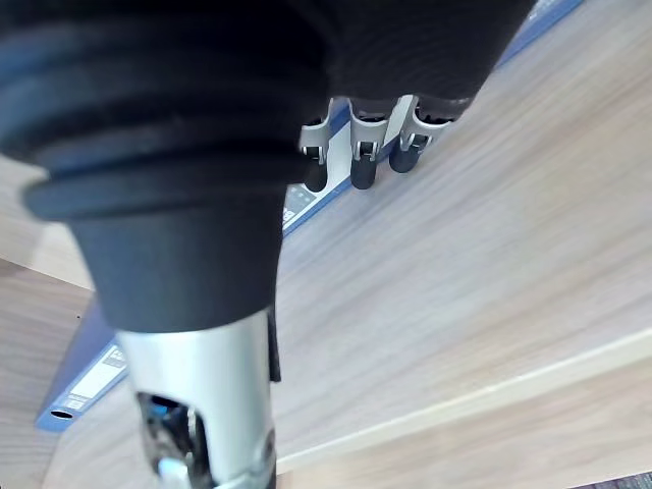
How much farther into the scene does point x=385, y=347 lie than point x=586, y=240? 3.5 centimeters
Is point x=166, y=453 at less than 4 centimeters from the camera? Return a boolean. False
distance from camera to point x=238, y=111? 4.8 centimeters
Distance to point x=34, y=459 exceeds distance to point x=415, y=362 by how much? 24.4 centimeters
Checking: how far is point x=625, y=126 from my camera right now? 9.8 centimeters
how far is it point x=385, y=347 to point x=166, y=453 9.1 centimeters
